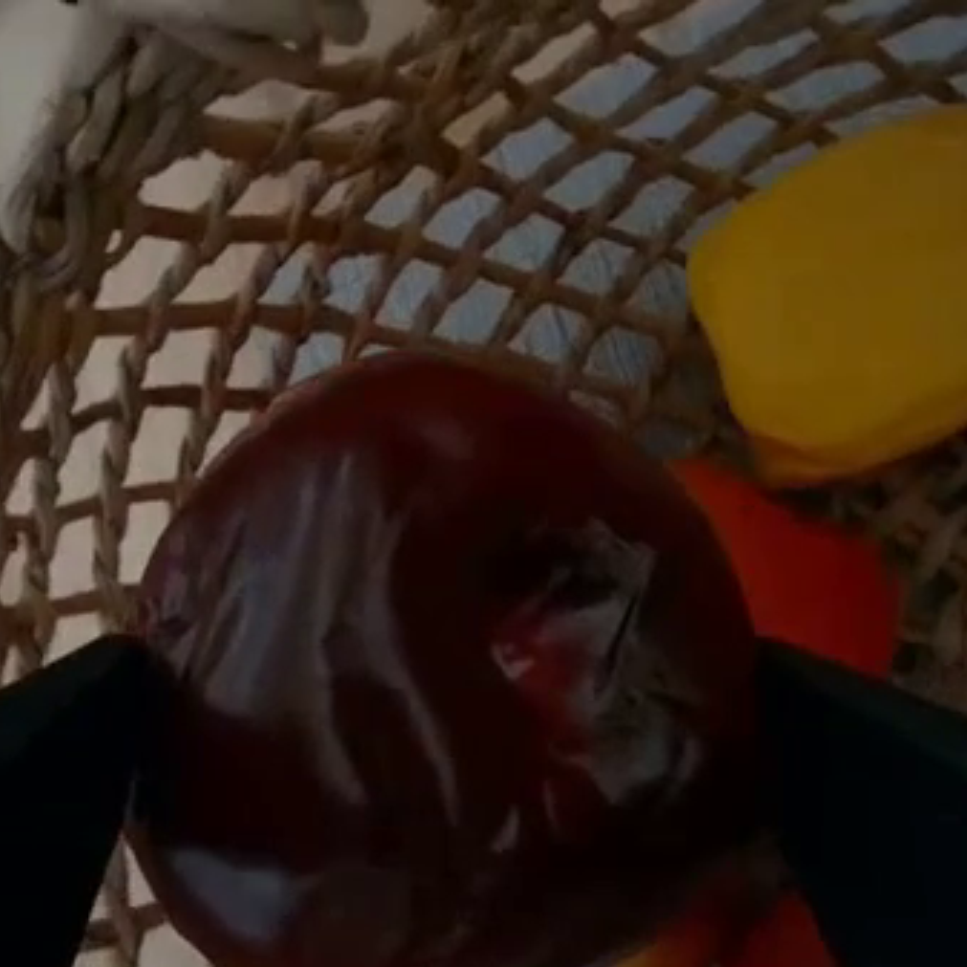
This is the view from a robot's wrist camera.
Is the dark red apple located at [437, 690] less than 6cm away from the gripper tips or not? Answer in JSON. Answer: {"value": true}
